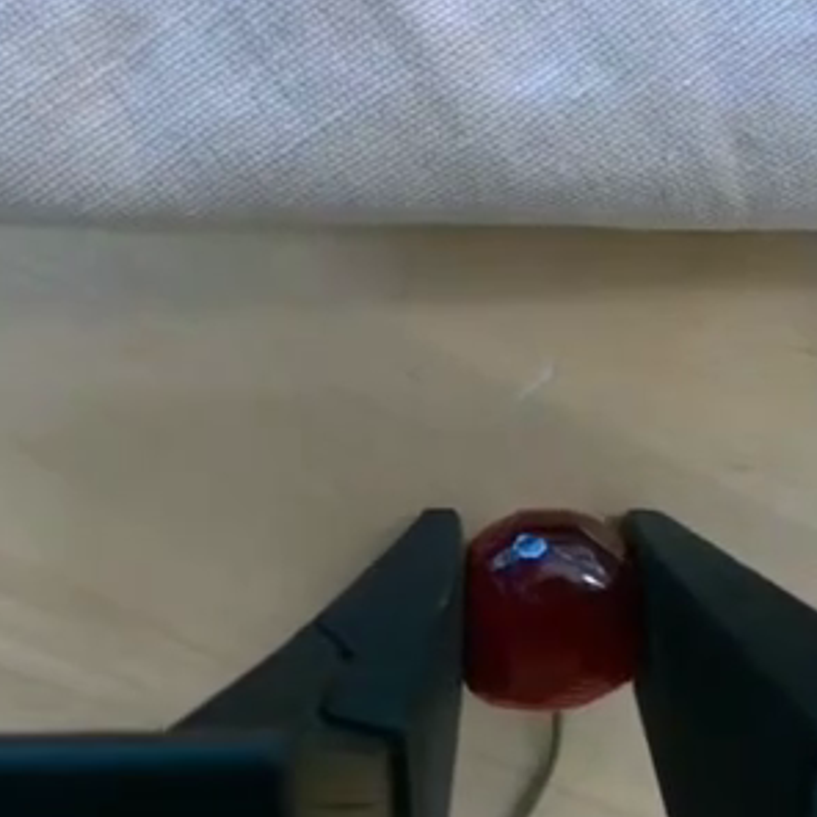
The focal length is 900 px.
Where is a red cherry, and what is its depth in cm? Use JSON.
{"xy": [556, 603], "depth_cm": 9.3}
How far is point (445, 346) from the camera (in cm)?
10.1
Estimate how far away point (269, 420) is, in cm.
10.3
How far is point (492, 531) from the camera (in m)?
0.097
